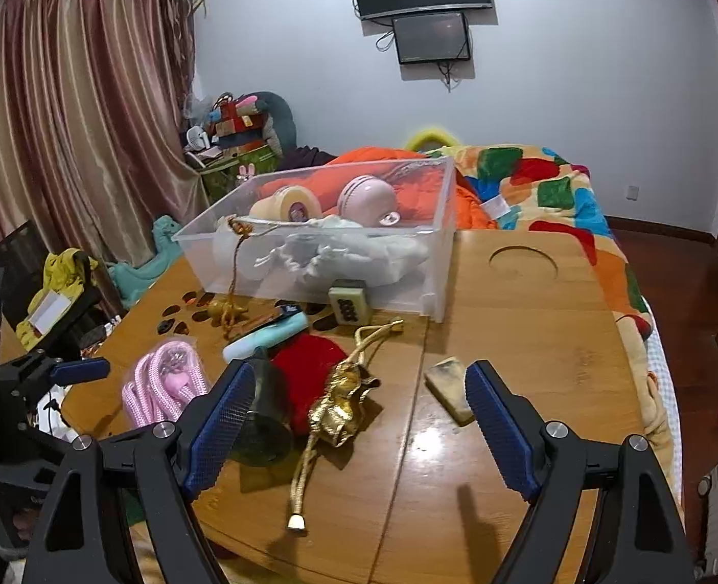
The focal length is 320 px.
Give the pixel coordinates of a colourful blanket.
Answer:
[542,189]

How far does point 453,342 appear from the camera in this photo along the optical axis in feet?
0.705

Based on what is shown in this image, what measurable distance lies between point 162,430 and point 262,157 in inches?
77.32

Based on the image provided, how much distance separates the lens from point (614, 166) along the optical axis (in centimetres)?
130.3

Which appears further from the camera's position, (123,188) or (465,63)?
(123,188)

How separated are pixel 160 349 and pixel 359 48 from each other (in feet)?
6.214

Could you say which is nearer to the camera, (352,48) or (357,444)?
(357,444)

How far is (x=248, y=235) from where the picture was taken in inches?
9.10

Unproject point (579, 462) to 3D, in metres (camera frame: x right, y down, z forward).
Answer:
(0.053, 0.042, 0.054)

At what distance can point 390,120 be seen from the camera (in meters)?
1.665

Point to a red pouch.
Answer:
(307, 358)

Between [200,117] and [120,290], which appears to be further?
[200,117]

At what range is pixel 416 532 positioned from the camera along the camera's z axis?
120mm

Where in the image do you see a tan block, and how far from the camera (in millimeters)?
[450,389], 176 millimeters

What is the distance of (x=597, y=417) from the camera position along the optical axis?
141 mm

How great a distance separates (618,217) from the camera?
1461 millimetres

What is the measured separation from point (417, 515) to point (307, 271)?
188mm

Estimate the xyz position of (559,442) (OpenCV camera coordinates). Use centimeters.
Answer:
(5.1, 3.9, 6.2)

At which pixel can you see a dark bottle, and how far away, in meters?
[267,414], 0.139 meters

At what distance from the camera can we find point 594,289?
224 millimetres

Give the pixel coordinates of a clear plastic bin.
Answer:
[440, 230]

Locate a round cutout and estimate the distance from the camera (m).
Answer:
[522,261], 0.274 m

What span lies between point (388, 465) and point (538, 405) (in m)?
0.097
